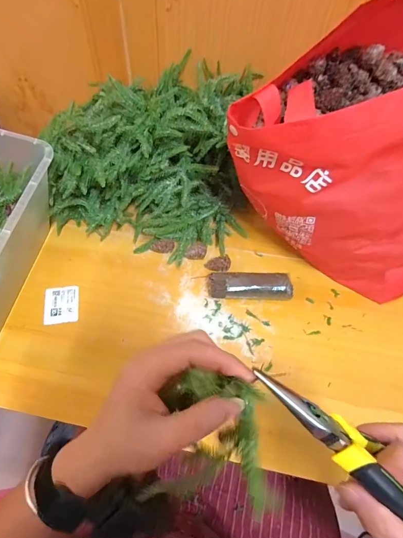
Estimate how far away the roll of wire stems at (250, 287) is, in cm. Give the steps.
Endpoints: (207, 285), (292, 286)
Actual size ≈ 11.9 cm
Size in the image = √((292 − 207)² + (286 − 285)²) = 85 px
Focal length ≈ 320 px
Distance from the camera = focal length × actual size / size in the image = 320 × 11.9 / 85 = 44.8 cm
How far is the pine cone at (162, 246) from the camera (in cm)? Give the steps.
Endpoints: (150, 246), (174, 246)
Actual size ≈ 3.6 cm
Size in the image = 174 − 150 = 24 px
Distance from the camera = focal length × actual size / size in the image = 320 × 3.6 / 24 = 48.0 cm
